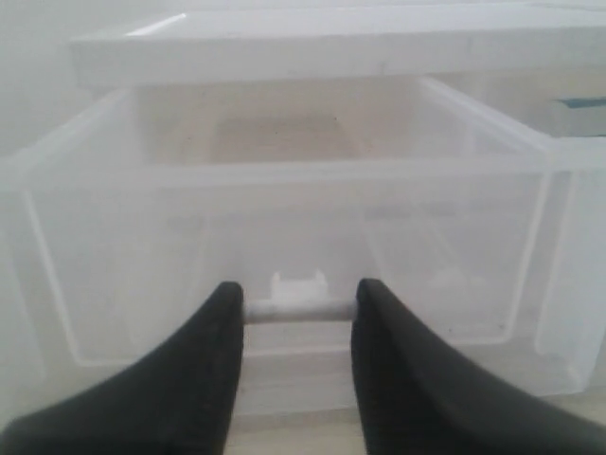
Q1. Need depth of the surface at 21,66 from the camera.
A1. 16.8 inches

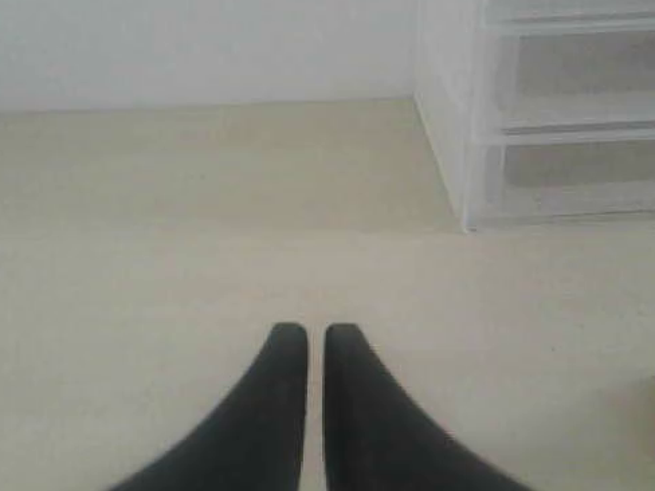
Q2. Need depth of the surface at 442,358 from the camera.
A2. 15.2 inches

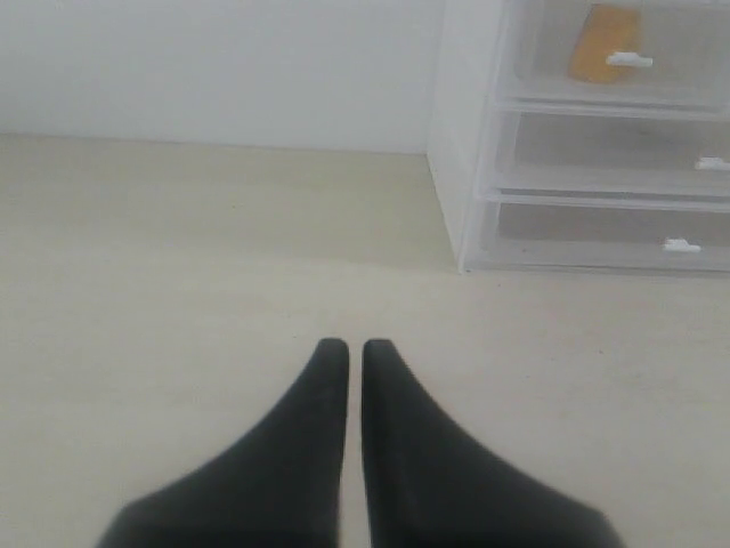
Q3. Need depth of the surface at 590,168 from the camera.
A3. 17.8 inches

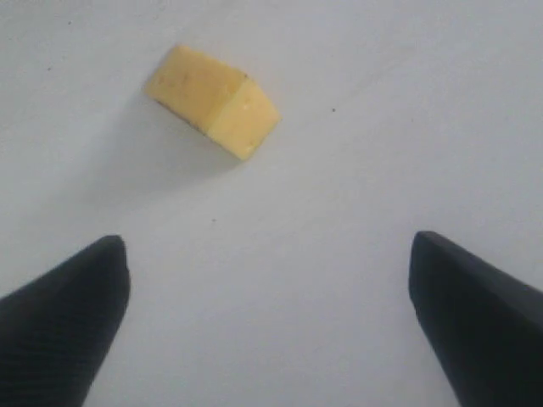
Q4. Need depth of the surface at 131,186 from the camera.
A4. 10.0 inches

